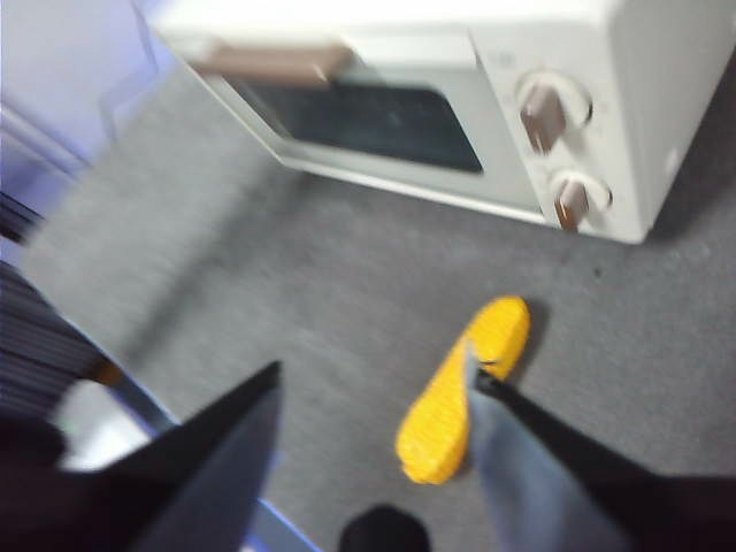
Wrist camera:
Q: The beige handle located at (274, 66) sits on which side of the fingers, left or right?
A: left
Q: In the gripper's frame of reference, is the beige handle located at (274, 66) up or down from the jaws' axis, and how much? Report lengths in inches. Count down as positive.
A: -3.0
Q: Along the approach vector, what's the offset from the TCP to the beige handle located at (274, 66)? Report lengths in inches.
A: 8.3
